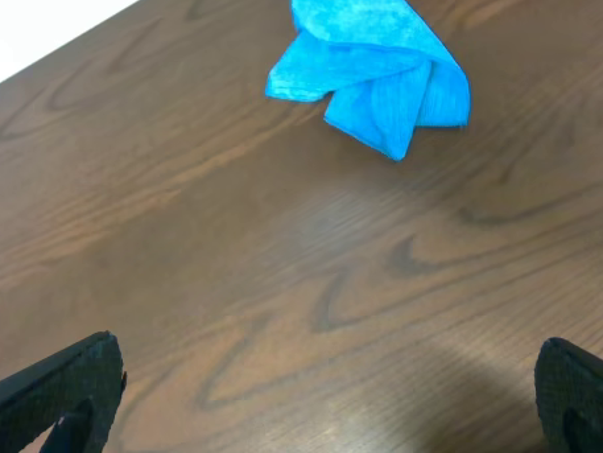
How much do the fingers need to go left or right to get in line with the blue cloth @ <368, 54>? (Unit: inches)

right 1.8 in

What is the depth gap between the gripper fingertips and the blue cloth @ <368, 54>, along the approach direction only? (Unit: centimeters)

approximately 43.0 cm

